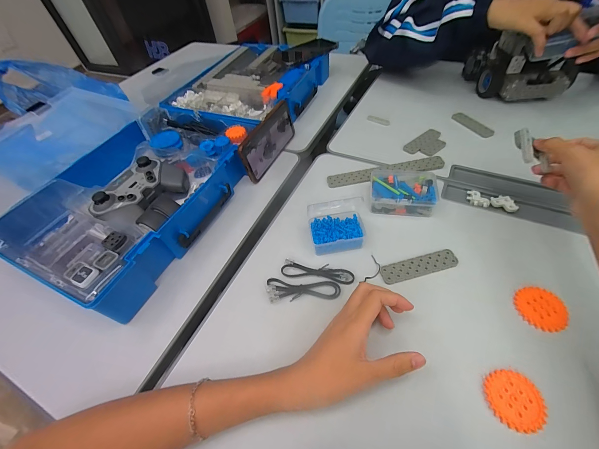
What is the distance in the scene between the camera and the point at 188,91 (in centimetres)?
59.9

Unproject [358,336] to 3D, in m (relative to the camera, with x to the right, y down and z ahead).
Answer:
(0.056, 0.106, 0.255)

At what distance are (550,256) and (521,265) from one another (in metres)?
0.03

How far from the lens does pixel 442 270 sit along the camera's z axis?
1.137ft

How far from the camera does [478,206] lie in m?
0.41

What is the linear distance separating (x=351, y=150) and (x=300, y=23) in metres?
1.93

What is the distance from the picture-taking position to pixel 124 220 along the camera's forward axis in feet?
1.30

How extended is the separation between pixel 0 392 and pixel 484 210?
1.51 meters

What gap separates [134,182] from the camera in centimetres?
43.1

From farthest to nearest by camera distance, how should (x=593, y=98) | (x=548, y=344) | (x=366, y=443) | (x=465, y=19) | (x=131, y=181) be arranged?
(x=593, y=98), (x=465, y=19), (x=131, y=181), (x=548, y=344), (x=366, y=443)

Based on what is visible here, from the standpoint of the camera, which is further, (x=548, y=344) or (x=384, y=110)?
(x=384, y=110)

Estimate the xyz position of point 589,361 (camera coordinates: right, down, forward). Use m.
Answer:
(0.300, 0.142, 0.278)

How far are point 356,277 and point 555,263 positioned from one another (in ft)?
0.80

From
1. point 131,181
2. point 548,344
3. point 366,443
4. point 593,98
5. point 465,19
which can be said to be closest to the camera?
point 366,443

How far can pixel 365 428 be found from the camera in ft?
0.86

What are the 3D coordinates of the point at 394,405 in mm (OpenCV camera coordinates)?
(94, 181, 268)

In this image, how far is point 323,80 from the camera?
0.70 m

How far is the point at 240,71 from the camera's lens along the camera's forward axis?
656 mm

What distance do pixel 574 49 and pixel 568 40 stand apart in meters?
0.03

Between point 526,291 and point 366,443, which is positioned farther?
point 526,291

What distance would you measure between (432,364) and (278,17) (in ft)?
7.68

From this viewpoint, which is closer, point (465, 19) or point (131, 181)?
point (131, 181)

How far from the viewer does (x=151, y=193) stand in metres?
0.43
